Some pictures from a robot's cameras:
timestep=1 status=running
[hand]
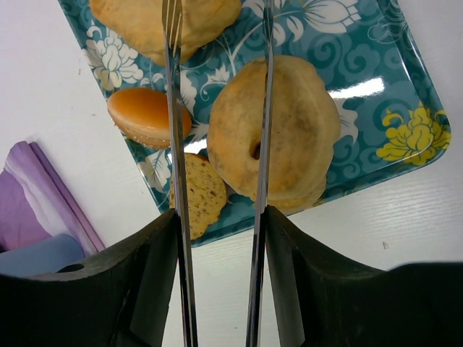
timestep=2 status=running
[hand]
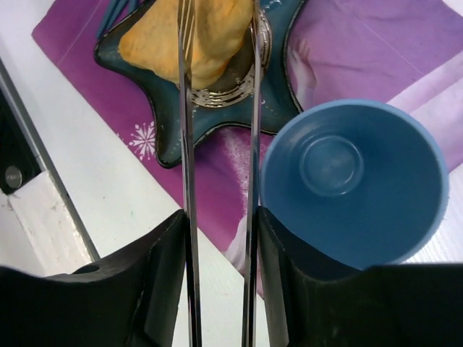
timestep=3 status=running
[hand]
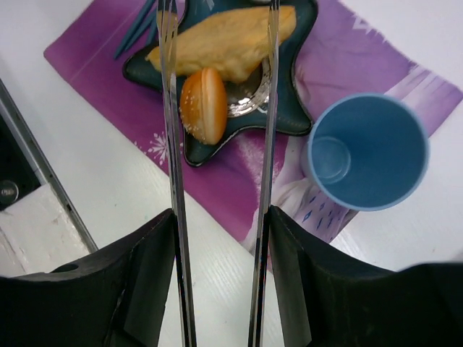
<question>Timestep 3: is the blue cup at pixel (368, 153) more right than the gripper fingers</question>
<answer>yes</answer>
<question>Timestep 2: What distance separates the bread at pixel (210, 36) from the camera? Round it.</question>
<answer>8 inches</answer>
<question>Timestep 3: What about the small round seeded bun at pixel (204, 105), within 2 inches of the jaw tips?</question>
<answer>no</answer>
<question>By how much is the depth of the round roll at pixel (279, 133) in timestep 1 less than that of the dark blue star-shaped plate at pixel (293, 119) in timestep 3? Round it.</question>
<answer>4 inches</answer>
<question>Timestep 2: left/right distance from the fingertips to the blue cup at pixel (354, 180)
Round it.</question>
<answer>right by 4 inches</answer>
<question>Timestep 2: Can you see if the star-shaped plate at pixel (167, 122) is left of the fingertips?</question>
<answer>yes</answer>
